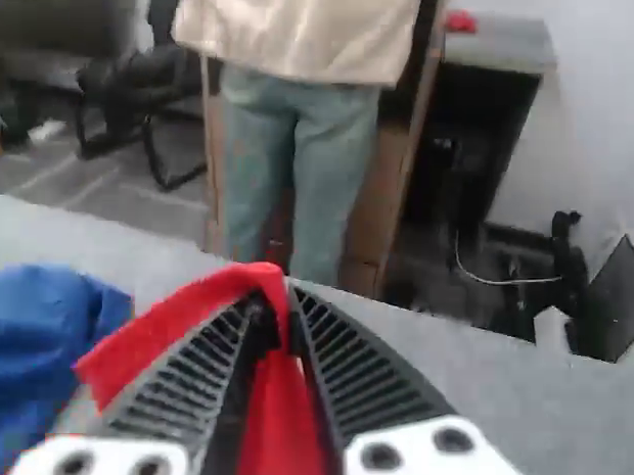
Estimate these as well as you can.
**Give me the depth of pixel (254, 199). Use m. Digits only.**
1.01

**Does pixel (290, 106) sit beyond the 2 meters mark from the camera? Reply YES or NO.**
NO

**What's the depth of pixel (599, 217) in this frame? Use m. Digits only.**
1.47

**From where the camera stands, is pixel (579, 195) or pixel (615, 374) closer?**
pixel (615, 374)

